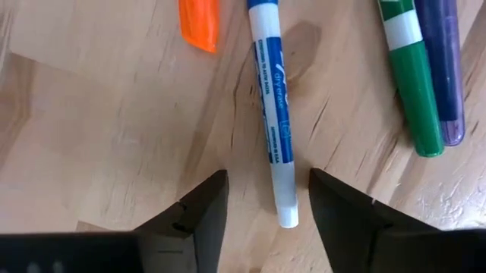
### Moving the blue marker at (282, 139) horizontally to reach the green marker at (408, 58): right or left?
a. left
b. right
b

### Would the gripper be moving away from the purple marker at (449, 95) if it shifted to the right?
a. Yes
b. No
b

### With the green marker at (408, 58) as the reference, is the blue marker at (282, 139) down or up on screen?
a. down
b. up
a

